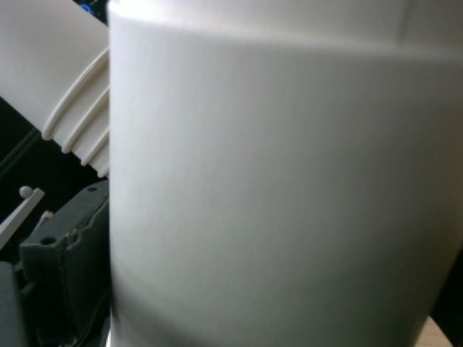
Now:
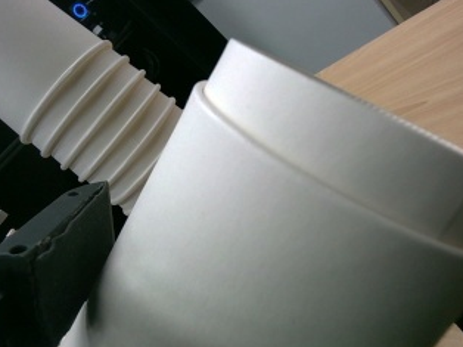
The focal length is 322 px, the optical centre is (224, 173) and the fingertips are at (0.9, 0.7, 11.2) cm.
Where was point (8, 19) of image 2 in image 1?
[28, 19]
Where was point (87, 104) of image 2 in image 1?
[105, 102]
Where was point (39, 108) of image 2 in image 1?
[60, 105]
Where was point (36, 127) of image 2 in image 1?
[57, 124]
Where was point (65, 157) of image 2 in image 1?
[86, 153]
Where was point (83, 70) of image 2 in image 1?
[101, 69]
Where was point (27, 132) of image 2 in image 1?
[49, 128]
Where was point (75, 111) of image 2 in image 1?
[96, 109]
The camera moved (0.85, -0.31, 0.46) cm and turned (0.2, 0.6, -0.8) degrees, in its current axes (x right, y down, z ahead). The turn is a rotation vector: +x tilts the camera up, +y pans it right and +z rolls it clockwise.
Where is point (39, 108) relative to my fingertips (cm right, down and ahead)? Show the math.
Match in image 1: (60, 105)
Lens distortion: small
With the camera's turn undone = (60, 105) rotated by (-0.2, -0.6, 0.8) degrees = (57, 103)
Parallax in x = 57 - 39 = 18 px
Pixels from centre = 57 - 224 = -167 px
Depth = (focal length × move right - pixels from centre × move ahead) / parallax = (322 × 0.85 - (-167) × 0.46) / 18 = (273.7 - (-76.82)) / 18 = 350.52 / 18 = 19.5 cm
Right of the camera ≈ -11.4 cm
Down from the camera ≈ -4.0 cm
Offset = (right, down, depth) - fingertips = (-11.4, -4.0, 19.5) - (0.9, 0.7, 11.2) = (-12.3, -4.7, 8.3) cm
Between the fingers? no
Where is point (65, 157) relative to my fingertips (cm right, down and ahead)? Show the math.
Match in image 1: (86, 153)
Lens distortion: small
With the camera's turn undone = (86, 153) rotated by (-0.2, -0.6, 0.8) degrees = (82, 152)
Parallax in x = 82 - 65 = 17 px
Pixels from centre = 82 - 224 = -142 px
Depth = (focal length × move right - pixels from centre × move ahead) / parallax = (322 × 0.85 - (-142) × 0.46) / 17 = (273.7 - (-65.32)) / 17 = 339.02 / 17 = 19.9 cm
Right of the camera = (x - centre x) × depth / focal length = (65 - 224) × 19.9 / 322 = -9.8 cm
Down from the camera = (y - centre y) × depth / focal length = (157 - 173) × 19.9 / 322 = -1.0 cm
Offset = (right, down, depth) - fingertips = (-9.8, -1.0, 19.9) - (0.9, 0.7, 11.2) = (-10.7, -1.7, 8.7) cm
Between the fingers? no
